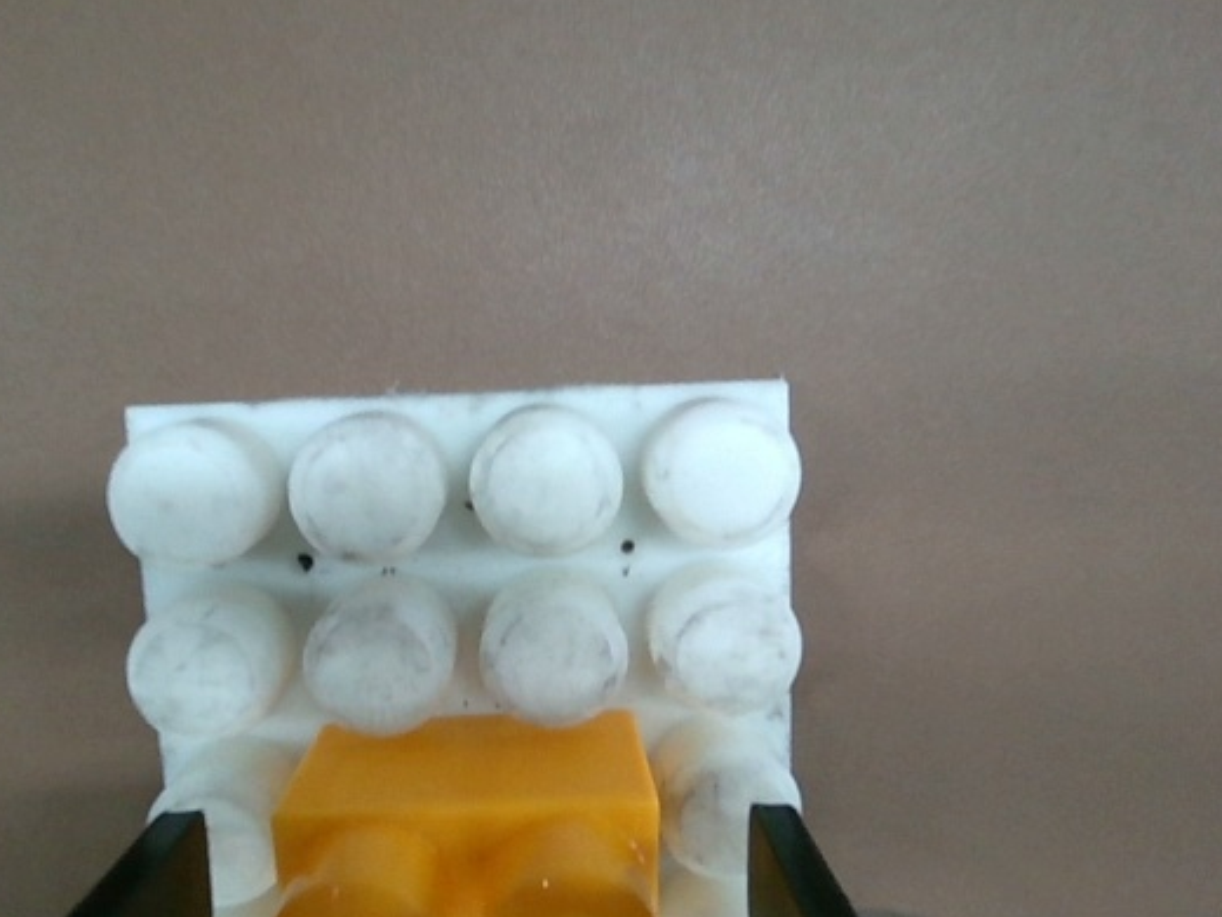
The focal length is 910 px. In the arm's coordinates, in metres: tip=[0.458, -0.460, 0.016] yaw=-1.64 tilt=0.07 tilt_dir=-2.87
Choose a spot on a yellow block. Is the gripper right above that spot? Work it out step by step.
Yellow block: at (464, 845)
Going straight down, the gripper lands at: (483, 824)
Gap right in the picture: about -0.003 m
Gap up in the picture: about 0.008 m (as if seen from straight overhead; perspective puts the point's pixel below the landing spot)
Picture right, in the arm's axes = (cos(yaw), sin(yaw)) = (cos(-1.64), sin(-1.64)) = (-0.069, -0.998)
Picture up, in the arm's axes = (-sin(yaw), cos(yaw)) = (0.998, -0.069)
Move = gap right * picture right + gap up * picture up = -0.003 * (-0.069, -0.998) + 0.008 * (0.998, -0.069) = (0.008, 0.002) m
New position = tip + move = (0.458, -0.460) + (0.008, 0.002) = (0.466, -0.458) m
Length of the move = sqrt(0.008^2 + 0.002^2) = 0.008 m
Lined up (within 0.02 m)? 0.008 < 0.02, so yes
